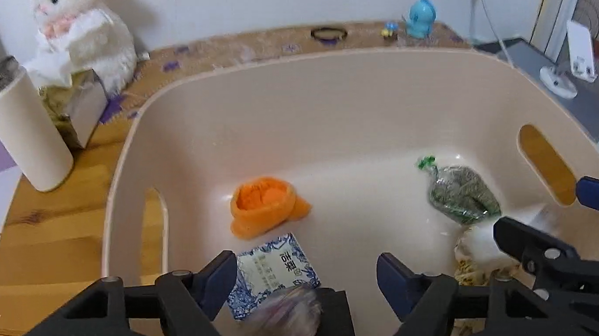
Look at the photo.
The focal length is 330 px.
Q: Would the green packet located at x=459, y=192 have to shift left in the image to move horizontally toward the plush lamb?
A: Yes.
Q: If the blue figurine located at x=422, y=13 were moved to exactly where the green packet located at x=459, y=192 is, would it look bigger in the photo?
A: Yes.
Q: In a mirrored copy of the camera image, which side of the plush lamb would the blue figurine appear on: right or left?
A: Left.
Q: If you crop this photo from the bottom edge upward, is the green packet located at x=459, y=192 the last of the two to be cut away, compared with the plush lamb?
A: No.
